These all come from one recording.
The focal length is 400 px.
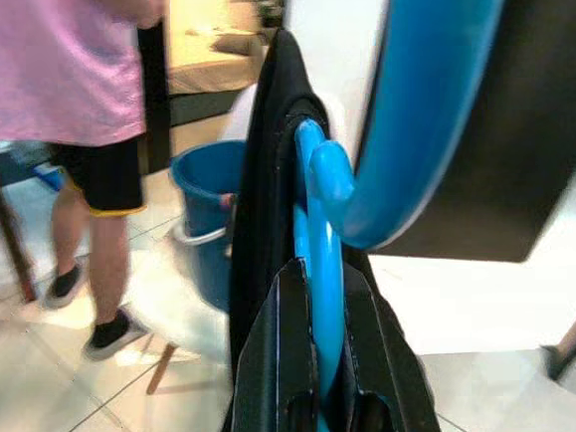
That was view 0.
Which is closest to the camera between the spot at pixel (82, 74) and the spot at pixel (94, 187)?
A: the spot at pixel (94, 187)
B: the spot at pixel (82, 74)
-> B
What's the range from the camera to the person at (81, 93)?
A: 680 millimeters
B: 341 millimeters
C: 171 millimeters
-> A
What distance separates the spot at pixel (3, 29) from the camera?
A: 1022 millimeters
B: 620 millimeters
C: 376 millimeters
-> B
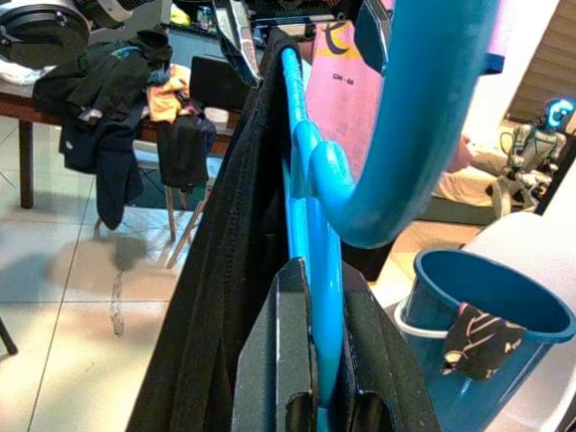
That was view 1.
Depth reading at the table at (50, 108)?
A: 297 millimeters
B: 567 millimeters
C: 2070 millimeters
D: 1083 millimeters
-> D
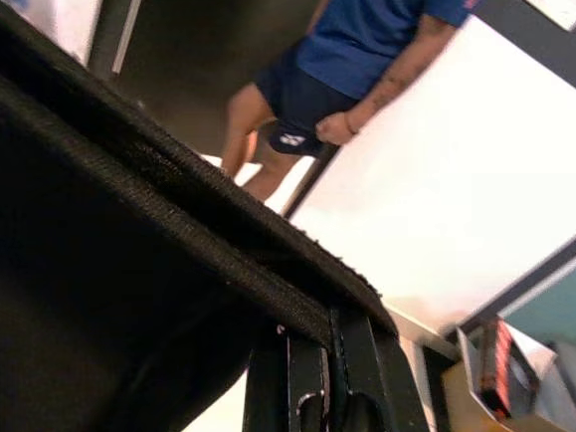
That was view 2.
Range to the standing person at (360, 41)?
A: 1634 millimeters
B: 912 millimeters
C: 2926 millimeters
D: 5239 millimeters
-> B
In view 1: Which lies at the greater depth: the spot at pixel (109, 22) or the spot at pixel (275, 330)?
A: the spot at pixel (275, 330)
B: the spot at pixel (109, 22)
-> B
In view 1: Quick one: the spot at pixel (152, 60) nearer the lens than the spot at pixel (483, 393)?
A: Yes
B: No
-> B
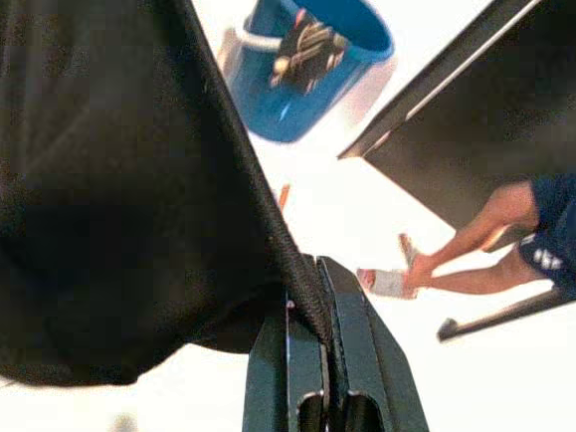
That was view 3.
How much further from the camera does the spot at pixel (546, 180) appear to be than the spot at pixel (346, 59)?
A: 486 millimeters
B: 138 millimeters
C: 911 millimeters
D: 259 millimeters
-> D
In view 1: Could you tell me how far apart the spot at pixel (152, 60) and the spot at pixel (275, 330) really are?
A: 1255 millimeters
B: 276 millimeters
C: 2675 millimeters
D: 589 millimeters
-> A
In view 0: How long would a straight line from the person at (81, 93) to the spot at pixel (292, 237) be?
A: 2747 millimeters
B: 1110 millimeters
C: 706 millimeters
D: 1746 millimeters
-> C
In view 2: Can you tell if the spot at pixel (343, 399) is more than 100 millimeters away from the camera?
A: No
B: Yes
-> A
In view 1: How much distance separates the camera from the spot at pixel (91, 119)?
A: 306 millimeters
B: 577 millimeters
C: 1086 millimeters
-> C
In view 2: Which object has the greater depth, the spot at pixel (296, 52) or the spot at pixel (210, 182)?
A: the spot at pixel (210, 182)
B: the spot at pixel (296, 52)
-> B
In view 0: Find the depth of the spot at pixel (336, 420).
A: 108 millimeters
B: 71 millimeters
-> B
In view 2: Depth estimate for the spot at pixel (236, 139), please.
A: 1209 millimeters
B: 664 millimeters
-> A
